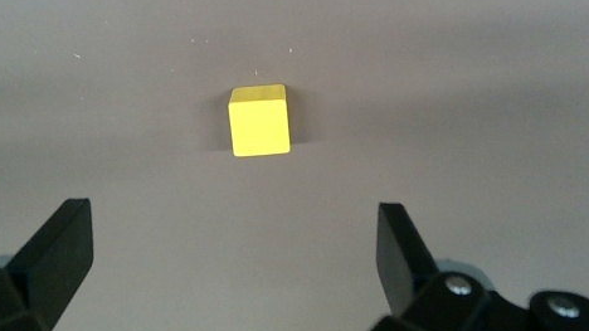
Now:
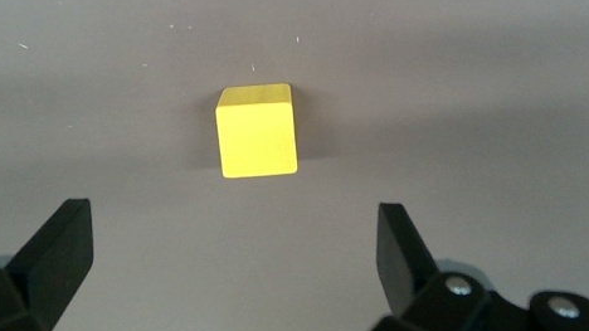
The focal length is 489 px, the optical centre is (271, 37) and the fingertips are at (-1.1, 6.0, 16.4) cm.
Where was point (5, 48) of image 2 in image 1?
[62, 57]
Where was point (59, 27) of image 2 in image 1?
[105, 41]
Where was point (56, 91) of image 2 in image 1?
[100, 90]
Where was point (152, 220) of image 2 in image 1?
[176, 191]
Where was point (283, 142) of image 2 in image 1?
[280, 129]
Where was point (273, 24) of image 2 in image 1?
[272, 39]
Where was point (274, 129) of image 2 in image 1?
[272, 119]
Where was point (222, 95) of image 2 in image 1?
[232, 93]
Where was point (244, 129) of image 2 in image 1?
[250, 119]
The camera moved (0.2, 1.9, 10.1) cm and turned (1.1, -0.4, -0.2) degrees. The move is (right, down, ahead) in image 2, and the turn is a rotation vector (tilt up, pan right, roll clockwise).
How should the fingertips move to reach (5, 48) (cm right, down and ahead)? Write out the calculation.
In image 1: (62, 57)
Lens distortion: small
Corrected for the turn = (62, 57) rotated by (-1.1, 0.4, 0.2) degrees = (66, 66)
Shift in x = 66 − 5 = 61 px
Pixels from centre = 66 − 271 = -205 px
Depth = (focal length × move right − pixels from centre × move ahead) / shift = (489 × 0.2 − (-205) × 10.1) / 61 = (97.8 − (-2070.5)) / 61 = 2168.3 / 61 = 35.5 cm
Right of the camera = (x − centre x) × depth / focal length = (5 − 271) × 35.5 / 489 = -19.3 cm
Down from the camera = (y − centre y) × depth / focal length = (48 − 37) × 35.5 / 489 = 0.8 cm
From the fingertips = (right, down, depth) − fingertips = (-19.3, 0.8, 35.5) − (-1.1, 6.0, 16.4) = (-18.2, -5.2, 19.1) cm
Is that point where the fingertips would close? no
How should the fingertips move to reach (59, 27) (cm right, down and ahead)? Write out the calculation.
In image 1: (105, 41)
Lens distortion: small
Corrected for the turn = (105, 41) rotated by (-1.1, 0.4, 0.2) degrees = (109, 50)
Shift in x = 109 − 59 = 50 px
Pixels from centre = 109 − 271 = -162 px
Depth = (focal length × move right − pixels from centre × move ahead) / shift = (489 × 0.2 − (-162) × 10.1) / 50 = (97.8 − (-1636.2)) / 50 = 1734 / 50 = 34.7 cm
Right of the camera = (x − centre x) × depth / focal length = (59 − 271) × 34.7 / 489 = -15.0 cm
Down from the camera = (y − centre y) × depth / focal length = (27 − 37) × 34.7 / 489 = -0.7 cm
From the fingertips = (right, down, depth) − fingertips = (-15.0, -0.7, 34.7) − (-1.1, 6.0, 16.4) = (-13.9, -6.7, 18.3) cm
Is that point where the fingertips would close? no
